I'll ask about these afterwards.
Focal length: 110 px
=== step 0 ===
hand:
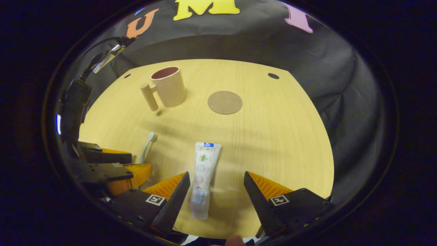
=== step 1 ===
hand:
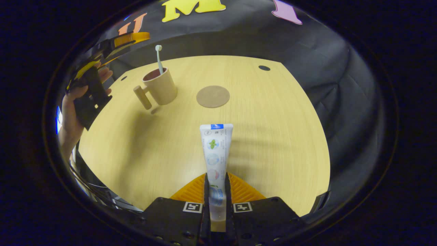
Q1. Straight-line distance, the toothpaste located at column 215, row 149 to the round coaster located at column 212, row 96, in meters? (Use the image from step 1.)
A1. about 0.223 m

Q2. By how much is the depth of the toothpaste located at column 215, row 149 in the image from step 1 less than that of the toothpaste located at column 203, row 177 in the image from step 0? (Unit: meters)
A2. 0.044 m

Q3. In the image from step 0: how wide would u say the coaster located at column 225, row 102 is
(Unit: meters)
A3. about 0.095 m

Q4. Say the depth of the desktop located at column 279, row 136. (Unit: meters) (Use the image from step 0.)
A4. about 0.230 m

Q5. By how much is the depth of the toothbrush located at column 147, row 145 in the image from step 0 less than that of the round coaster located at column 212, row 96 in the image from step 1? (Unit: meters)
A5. 0.099 m

